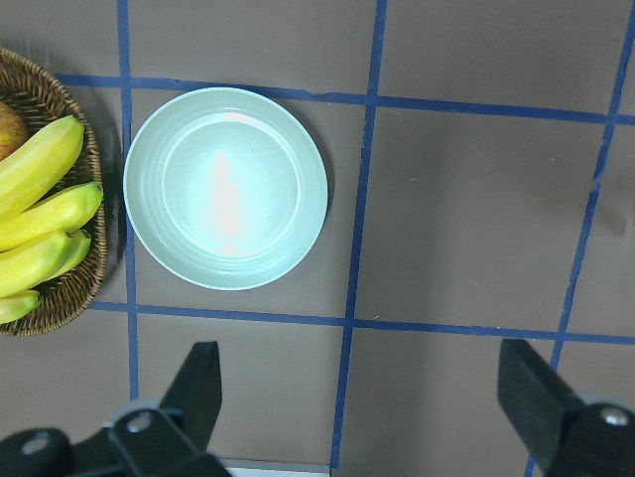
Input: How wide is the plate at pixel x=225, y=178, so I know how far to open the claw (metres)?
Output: I'd estimate 0.196 m.
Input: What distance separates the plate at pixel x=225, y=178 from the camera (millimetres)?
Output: I'd estimate 464 mm.
